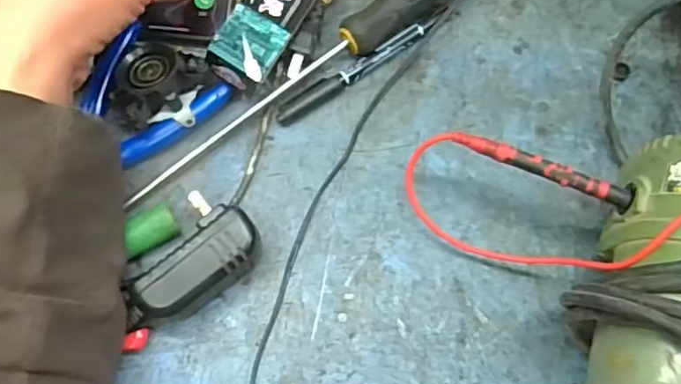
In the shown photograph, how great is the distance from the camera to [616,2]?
0.424m

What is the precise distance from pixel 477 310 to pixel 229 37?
0.696ft

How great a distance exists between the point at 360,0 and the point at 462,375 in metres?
0.250

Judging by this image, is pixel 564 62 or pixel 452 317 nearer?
pixel 452 317

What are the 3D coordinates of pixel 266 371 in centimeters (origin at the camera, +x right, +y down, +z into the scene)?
(-4.1, 9.9, 34.6)

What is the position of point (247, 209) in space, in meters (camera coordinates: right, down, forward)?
(-0.055, 0.010, 0.376)

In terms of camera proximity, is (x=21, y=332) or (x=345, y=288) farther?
(x=345, y=288)

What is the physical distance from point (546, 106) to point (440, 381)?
0.186 m

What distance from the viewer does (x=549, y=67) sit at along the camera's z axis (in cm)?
40.8

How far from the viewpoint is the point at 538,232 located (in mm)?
373

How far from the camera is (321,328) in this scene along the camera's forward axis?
35.3 cm

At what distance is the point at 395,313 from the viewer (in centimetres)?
35.6

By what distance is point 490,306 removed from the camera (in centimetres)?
35.7

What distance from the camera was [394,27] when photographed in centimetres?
40.0

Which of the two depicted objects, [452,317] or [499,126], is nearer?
[452,317]

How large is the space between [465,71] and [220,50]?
0.156 meters

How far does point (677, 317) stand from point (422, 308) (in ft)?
0.452

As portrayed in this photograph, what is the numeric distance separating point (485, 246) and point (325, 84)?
140mm

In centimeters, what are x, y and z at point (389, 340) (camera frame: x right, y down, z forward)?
(2.8, 8.3, 35.1)

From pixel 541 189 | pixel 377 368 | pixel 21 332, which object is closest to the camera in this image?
pixel 21 332

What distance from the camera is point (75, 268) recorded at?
0.969 ft

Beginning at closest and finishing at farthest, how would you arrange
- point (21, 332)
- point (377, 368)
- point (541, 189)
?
point (21, 332) → point (377, 368) → point (541, 189)

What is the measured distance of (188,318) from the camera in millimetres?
355
